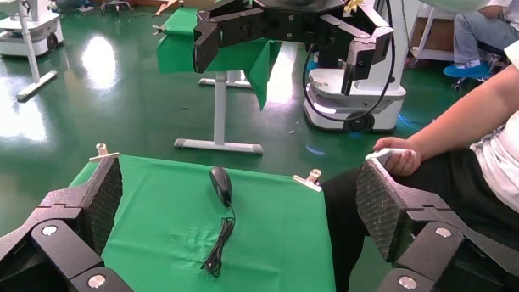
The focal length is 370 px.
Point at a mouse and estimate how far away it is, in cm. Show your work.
Location: (220, 176)
Edge pixels: (215, 167), (230, 202)
Span in the image = √((230 − 215)² + (202 − 167)²) = 38 px
Actual span ≈ 8.8 cm
Depth = focal length × actual span / span in the image = 370 × 8.8 / 38 = 85.7 cm
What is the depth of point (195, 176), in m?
0.888
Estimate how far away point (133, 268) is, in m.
0.664
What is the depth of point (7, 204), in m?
1.716
